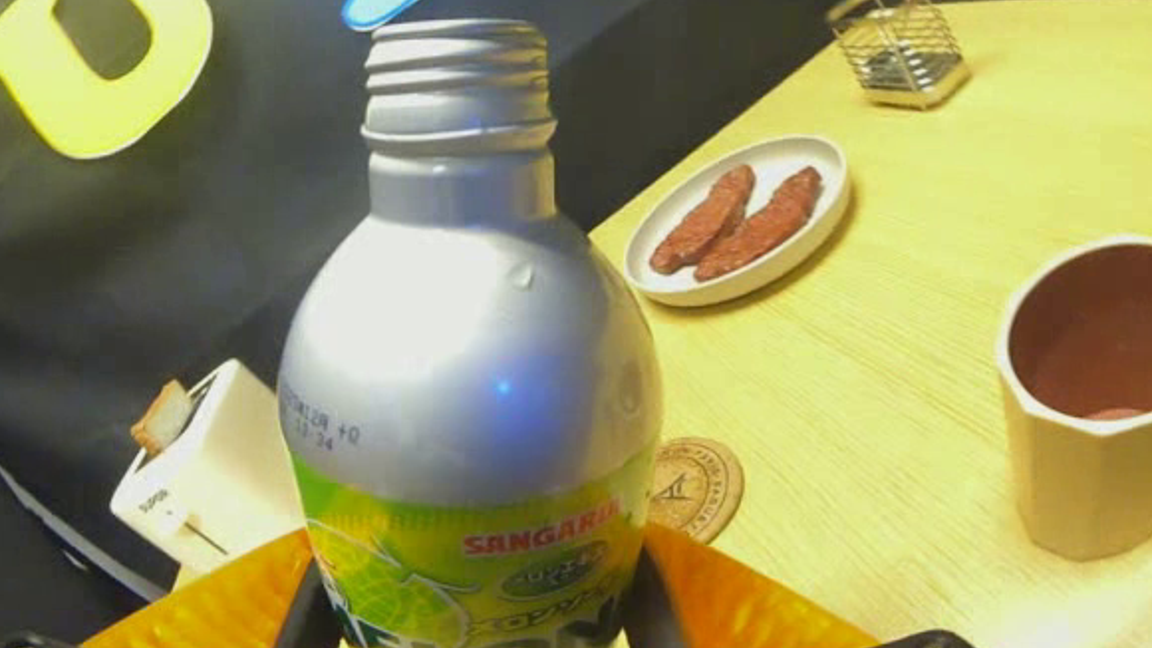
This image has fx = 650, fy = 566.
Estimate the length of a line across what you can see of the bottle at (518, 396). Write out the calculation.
Real size ≈ 5.8 cm
Opposite edges: (279, 396), (658, 396)
Size in the image = 658 - 279 = 379 px
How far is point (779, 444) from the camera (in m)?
0.307
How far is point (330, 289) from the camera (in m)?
0.096
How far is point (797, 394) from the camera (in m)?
0.328
